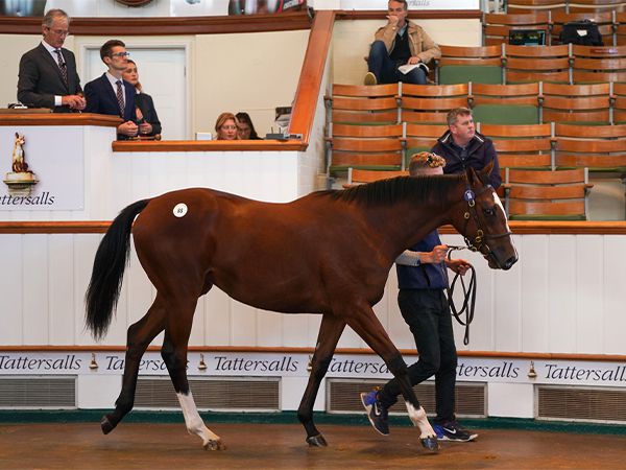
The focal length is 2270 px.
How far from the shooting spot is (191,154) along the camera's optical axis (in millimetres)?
15793

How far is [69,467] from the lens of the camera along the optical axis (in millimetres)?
11756

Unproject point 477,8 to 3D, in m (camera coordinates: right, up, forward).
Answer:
(1.76, 2.43, 24.38)

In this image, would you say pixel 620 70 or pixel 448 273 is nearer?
pixel 448 273

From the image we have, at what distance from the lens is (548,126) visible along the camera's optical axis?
2046 cm

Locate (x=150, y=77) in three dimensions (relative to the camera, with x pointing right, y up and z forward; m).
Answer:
(-1.83, 1.77, 25.56)

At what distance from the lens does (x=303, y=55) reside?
24.7 m

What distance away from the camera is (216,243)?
508 inches

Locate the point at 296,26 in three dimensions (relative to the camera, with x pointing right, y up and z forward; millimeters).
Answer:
(-176, 2260, 24658)

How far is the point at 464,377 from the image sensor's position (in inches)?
563

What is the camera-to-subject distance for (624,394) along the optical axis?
13.8m

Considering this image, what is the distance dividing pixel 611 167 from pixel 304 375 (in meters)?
6.01

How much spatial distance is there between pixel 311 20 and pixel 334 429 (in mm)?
10903

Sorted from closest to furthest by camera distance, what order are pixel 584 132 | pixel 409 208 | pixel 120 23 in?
1. pixel 409 208
2. pixel 584 132
3. pixel 120 23

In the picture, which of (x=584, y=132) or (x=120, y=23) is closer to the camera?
(x=584, y=132)

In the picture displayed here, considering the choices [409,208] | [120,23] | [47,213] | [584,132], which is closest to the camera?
[409,208]

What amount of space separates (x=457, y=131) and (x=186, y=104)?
465 inches

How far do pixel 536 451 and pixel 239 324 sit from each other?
8.99ft

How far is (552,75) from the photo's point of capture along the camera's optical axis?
23883mm

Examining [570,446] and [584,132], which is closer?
[570,446]

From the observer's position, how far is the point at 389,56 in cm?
2303

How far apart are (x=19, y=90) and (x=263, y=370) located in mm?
3053

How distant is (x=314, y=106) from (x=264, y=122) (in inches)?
241
